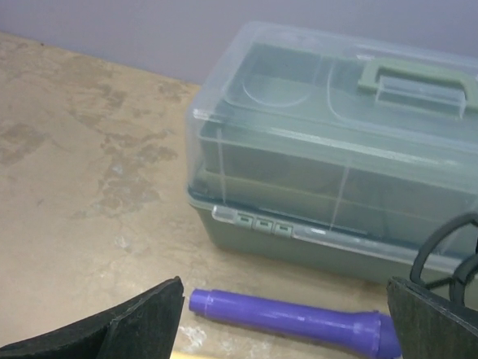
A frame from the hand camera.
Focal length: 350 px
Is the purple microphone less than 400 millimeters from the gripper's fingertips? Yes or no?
yes

